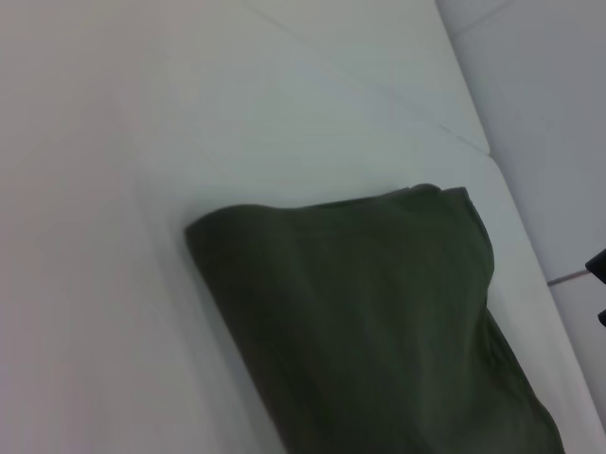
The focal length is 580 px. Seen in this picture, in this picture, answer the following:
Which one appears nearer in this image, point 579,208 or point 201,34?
point 201,34

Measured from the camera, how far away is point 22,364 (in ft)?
0.573

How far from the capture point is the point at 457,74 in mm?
793

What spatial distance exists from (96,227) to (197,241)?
0.146ft

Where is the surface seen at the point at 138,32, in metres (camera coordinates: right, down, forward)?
(-0.077, -0.097, 0.284)

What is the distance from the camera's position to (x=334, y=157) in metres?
0.399

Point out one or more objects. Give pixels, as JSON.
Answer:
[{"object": "shirt", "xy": [360, 313]}]

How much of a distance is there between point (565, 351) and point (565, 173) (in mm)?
221

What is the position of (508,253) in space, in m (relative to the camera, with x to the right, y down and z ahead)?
(0.237, 0.026, 0.647)

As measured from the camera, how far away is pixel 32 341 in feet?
0.590

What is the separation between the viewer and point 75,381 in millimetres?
186

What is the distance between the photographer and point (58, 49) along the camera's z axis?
23.8cm

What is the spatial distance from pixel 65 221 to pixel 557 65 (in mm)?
714

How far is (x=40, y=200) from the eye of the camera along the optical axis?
0.203m

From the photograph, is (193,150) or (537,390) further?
(537,390)

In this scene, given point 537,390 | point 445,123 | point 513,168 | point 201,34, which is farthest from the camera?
point 513,168

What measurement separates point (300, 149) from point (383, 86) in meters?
0.203

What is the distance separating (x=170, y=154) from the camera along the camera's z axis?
266 millimetres
